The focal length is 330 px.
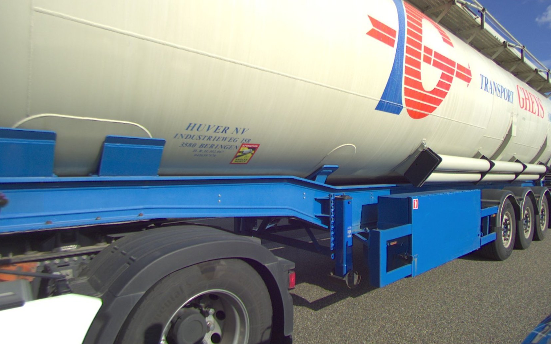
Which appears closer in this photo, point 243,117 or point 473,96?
point 243,117

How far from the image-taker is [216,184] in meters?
2.58

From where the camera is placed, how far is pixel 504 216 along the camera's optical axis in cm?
519

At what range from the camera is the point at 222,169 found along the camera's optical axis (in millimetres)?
2690

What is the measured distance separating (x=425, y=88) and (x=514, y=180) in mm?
5654

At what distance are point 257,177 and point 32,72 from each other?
1695 millimetres

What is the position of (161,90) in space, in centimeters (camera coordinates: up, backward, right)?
(45, -189, -66)

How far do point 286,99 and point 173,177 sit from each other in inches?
38.8

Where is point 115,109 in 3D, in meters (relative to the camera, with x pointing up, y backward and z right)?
(0.33, -1.81, -0.88)

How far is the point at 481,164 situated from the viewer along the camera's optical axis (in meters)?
4.76

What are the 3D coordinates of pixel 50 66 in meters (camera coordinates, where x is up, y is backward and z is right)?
(0.47, -1.53, -1.05)

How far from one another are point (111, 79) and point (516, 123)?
20.8 feet

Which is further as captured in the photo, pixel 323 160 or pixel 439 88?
pixel 439 88

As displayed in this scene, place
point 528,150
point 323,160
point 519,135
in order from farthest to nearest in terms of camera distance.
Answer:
1. point 528,150
2. point 519,135
3. point 323,160

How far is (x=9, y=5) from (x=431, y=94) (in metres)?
3.62

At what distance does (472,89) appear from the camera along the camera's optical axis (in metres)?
4.28

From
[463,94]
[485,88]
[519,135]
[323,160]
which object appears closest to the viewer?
[323,160]

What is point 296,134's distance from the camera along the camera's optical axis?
2.71 meters

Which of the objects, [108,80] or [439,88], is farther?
[439,88]

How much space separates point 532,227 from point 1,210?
26.6 ft

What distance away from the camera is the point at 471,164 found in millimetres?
4586

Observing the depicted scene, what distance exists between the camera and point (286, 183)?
3.06 metres

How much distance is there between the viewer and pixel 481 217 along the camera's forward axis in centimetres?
523
